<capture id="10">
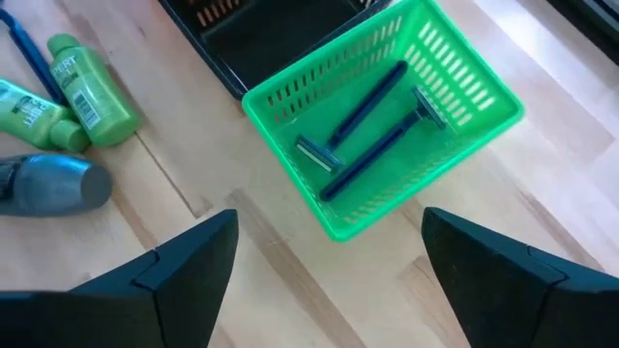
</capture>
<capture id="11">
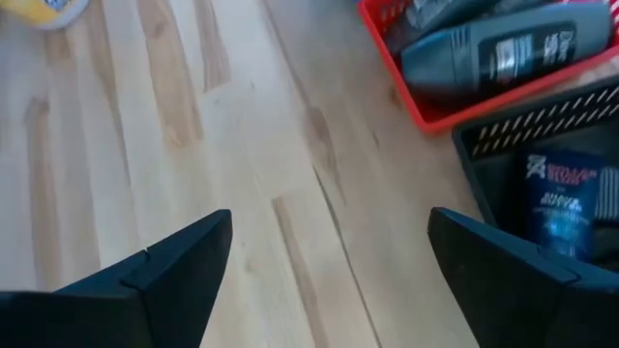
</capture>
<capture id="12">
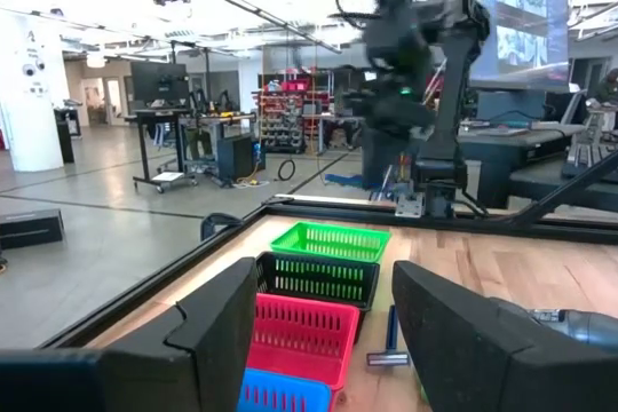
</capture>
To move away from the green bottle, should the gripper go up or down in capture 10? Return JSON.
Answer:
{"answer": "down"}
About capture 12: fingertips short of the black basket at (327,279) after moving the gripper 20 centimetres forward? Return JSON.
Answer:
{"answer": true}
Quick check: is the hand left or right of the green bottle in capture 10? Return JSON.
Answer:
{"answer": "right"}
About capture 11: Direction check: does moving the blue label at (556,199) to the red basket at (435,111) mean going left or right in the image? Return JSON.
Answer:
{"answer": "left"}
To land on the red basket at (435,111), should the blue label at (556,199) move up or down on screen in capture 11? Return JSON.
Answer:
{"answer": "up"}
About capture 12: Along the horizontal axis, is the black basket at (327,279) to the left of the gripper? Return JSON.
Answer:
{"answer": false}
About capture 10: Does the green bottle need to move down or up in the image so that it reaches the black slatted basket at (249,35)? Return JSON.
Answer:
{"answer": "up"}
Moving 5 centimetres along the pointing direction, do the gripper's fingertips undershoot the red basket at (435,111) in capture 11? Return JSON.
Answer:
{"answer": true}
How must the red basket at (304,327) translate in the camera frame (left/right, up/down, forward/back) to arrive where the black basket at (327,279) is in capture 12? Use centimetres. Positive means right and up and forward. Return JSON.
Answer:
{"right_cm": 3.1, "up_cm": 3.4, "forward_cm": 7.8}
